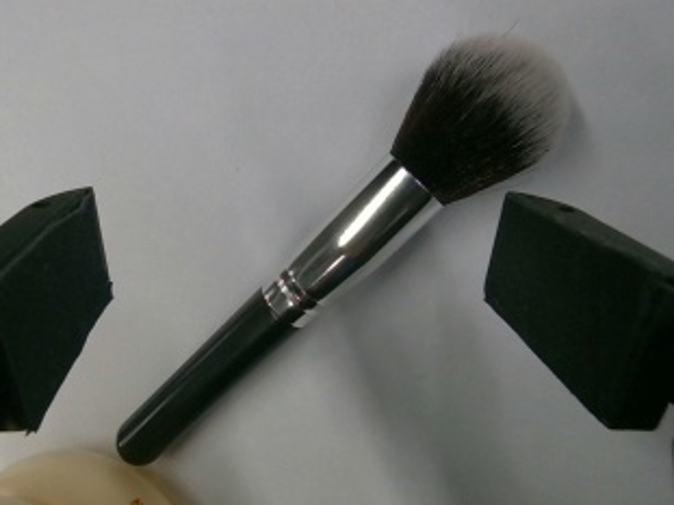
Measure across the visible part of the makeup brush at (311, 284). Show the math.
Real size ~ 16.5 cm
Opposite edges: (134, 462), (543, 53)
Size in the image = sqrt((543 - 134)**2 + (462 - 53)**2) = 578 px
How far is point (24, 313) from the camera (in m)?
0.072
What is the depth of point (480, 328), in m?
0.128
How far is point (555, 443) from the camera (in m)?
0.122
